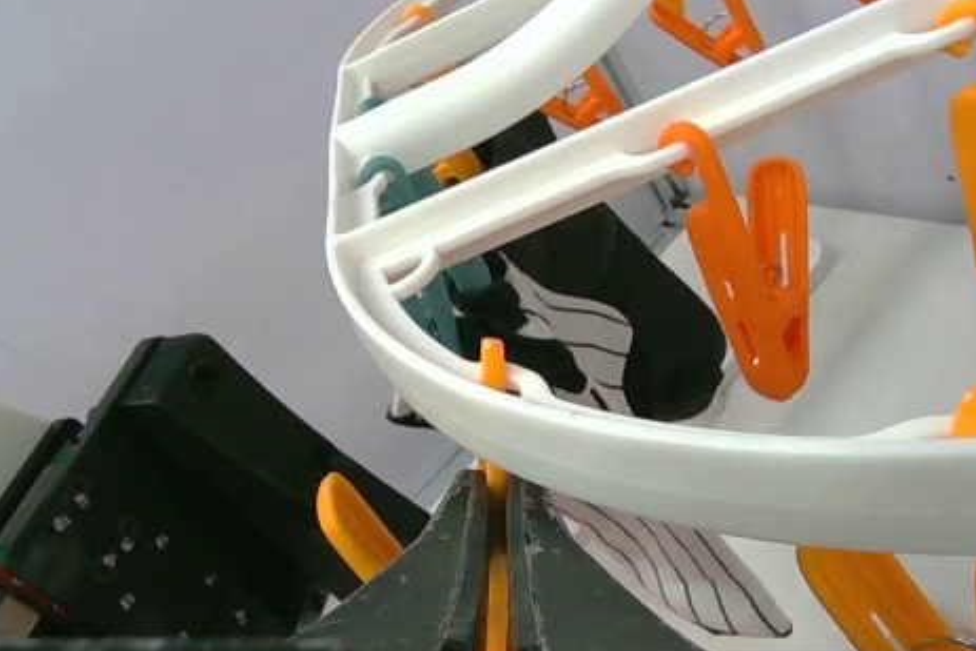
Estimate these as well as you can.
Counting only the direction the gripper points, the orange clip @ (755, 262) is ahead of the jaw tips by 65 millimeters.
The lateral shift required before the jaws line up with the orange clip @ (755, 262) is 55 millimeters right.
